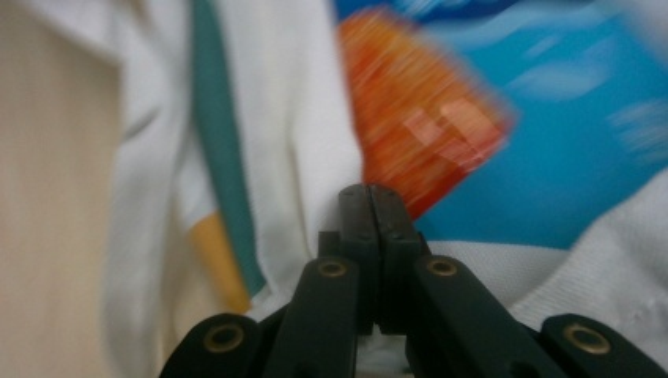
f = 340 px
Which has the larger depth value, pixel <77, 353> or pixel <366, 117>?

Pixel <77, 353>.

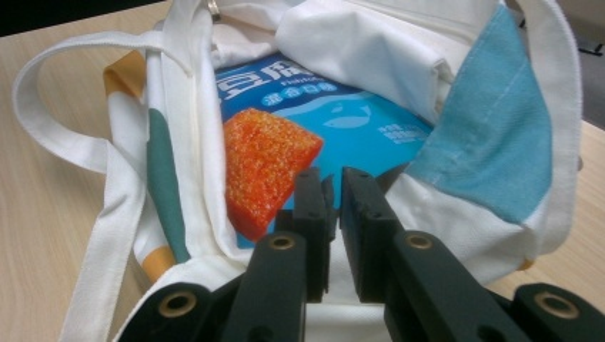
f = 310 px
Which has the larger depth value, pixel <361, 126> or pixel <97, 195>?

Pixel <97, 195>.

